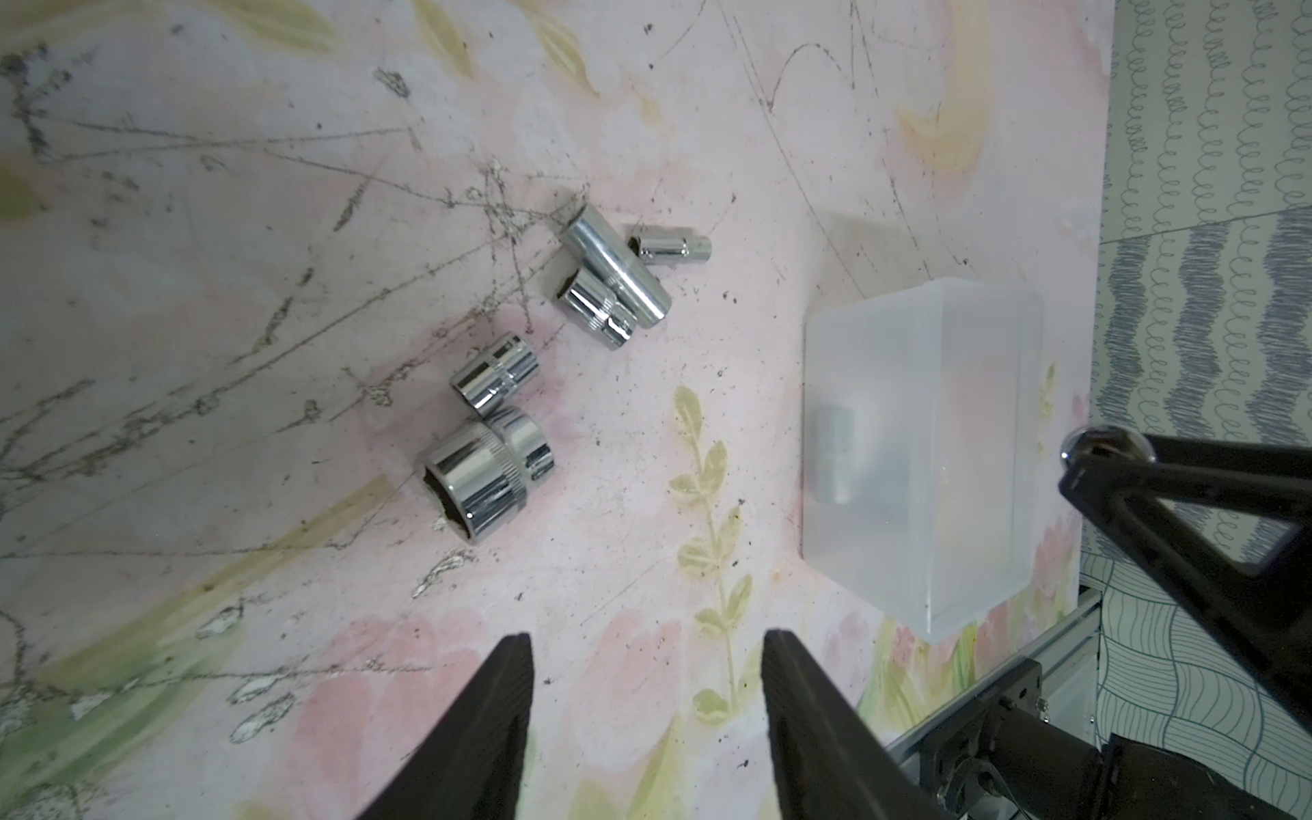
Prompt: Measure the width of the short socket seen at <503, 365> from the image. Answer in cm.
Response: I'd say 1.6 cm.

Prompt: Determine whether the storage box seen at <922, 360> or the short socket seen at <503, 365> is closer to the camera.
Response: The short socket.

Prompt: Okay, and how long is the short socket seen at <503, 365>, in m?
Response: I'd put the short socket seen at <503, 365> at 0.025 m.

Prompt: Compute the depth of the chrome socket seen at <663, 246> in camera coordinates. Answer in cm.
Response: It's 18.7 cm away.

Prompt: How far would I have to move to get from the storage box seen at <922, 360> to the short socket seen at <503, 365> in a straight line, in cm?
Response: It comes to 16.8 cm.

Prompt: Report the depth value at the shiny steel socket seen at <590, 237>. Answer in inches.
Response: The depth is 6.4 in.

